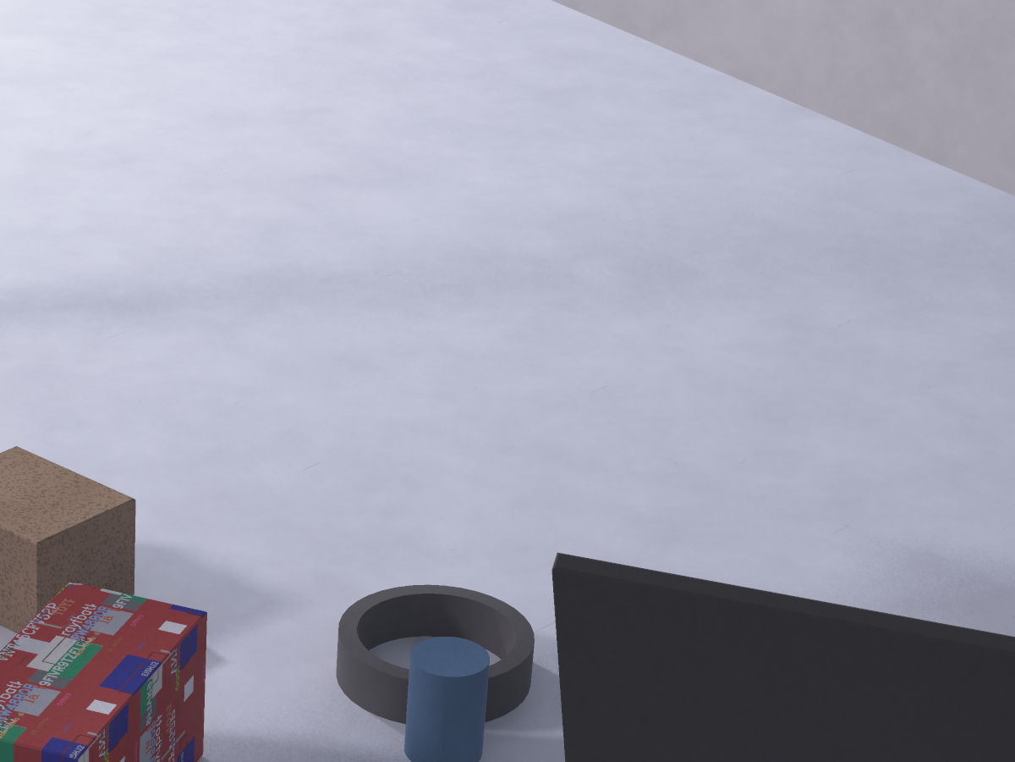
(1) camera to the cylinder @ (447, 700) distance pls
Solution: 1.21 m
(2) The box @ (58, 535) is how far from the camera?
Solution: 1.29 m
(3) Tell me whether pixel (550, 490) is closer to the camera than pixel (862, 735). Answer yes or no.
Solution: no
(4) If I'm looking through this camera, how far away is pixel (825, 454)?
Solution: 1.56 m
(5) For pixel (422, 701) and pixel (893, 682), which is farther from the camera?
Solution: pixel (422, 701)
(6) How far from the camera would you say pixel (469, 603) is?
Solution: 1.32 m
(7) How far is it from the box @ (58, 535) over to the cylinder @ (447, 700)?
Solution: 0.21 m
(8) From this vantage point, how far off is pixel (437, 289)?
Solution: 1.74 m
